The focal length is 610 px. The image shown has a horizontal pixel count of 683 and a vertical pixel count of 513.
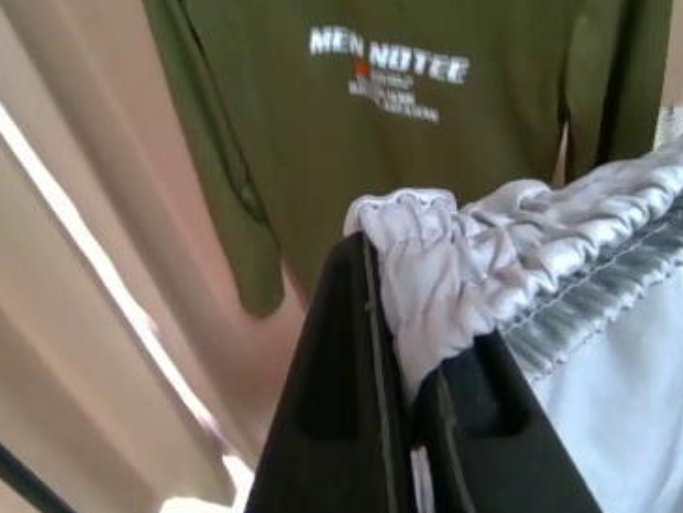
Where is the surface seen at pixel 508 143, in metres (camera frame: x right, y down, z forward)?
(0.144, -0.098, 0.531)

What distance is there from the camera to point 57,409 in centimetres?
81.0

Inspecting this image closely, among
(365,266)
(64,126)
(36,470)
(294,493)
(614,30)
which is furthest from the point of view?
(36,470)

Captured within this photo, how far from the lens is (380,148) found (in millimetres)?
588

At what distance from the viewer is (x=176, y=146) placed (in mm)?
692

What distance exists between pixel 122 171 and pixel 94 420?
0.398m

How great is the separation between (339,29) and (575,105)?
20.1 centimetres

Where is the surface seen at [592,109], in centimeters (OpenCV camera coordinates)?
(19.1, -11.3, 46.9)

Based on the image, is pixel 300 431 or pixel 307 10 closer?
pixel 300 431

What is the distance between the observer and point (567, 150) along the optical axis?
51.1 centimetres

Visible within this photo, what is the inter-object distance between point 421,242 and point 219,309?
769mm

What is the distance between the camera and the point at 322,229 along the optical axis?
2.211 feet

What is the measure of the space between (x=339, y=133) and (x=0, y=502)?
2.328 ft

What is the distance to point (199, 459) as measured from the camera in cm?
95.5

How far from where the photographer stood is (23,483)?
1.823 feet

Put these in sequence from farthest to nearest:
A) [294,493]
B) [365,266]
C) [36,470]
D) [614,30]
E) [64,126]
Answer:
[36,470] > [64,126] > [614,30] > [365,266] > [294,493]

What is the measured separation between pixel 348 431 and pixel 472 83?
1.530ft

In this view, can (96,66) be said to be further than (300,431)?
Yes

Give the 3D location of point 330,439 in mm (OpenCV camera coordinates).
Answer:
(-1, 24, 79)

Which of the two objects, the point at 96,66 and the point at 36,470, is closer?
the point at 96,66

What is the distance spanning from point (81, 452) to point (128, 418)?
3.26 inches

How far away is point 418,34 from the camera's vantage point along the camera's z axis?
49.3 cm

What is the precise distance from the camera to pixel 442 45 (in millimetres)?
492
